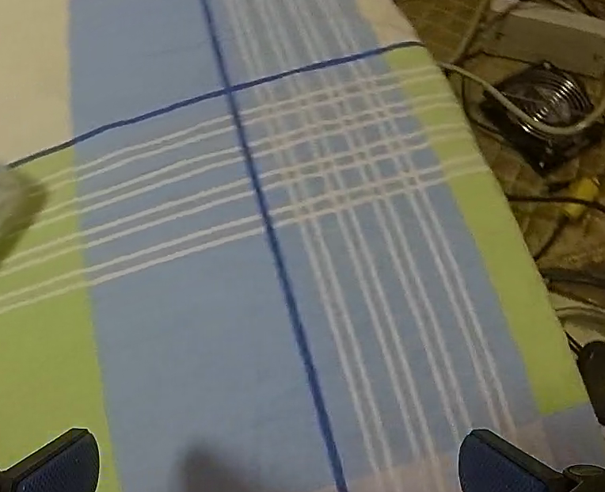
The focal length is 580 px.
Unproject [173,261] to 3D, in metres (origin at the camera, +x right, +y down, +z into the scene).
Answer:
(-0.052, 0.006, 0.235)

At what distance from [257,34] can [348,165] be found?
0.302 feet

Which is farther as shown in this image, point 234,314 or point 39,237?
point 39,237

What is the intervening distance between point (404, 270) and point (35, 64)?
22.6cm

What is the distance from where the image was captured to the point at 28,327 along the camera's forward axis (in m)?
0.227

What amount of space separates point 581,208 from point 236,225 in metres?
0.462

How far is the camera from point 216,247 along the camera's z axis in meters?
0.237

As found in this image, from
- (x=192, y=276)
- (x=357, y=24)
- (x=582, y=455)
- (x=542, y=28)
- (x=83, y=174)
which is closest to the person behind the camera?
(x=582, y=455)

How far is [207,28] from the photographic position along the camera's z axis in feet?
0.957

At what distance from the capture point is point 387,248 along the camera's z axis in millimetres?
231

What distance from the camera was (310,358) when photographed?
0.214 meters

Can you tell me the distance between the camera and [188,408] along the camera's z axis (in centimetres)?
20.9

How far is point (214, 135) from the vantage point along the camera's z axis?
261 mm

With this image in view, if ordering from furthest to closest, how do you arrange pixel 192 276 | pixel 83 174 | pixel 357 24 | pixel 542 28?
pixel 542 28
pixel 357 24
pixel 83 174
pixel 192 276

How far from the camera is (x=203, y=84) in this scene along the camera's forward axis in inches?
10.81

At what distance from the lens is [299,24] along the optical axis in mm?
287

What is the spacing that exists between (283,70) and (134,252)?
111mm

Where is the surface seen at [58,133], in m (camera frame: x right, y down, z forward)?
(-0.119, -0.057, 0.270)

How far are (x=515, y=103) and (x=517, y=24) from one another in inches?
3.97

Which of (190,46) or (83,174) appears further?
(190,46)

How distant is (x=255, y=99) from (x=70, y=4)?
14.5 cm

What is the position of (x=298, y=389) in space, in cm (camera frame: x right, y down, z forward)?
(-0.1, 5.1, 20.9)
